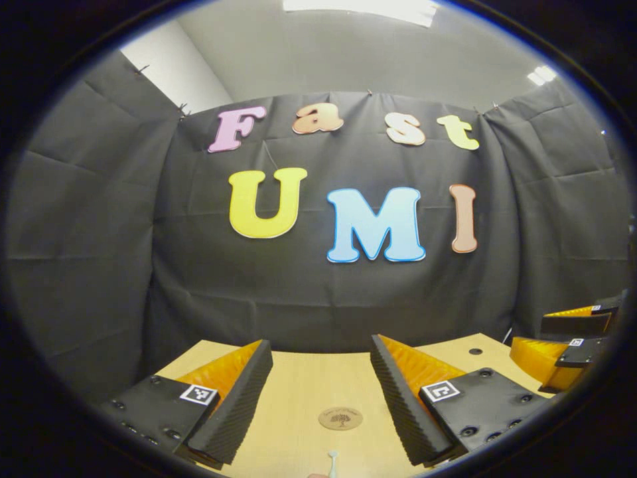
(1) What depth does the camera see the spot at pixel 320,320 at? A rough figure will do.
Solution: roughly 0.84 metres
(2) What depth does the camera see the spot at pixel 245,92 at? A rough figure will do.
Solution: roughly 1.60 metres
(3) What depth does the camera see the spot at pixel 381,204 at? A rough figure will do.
Solution: roughly 0.90 metres
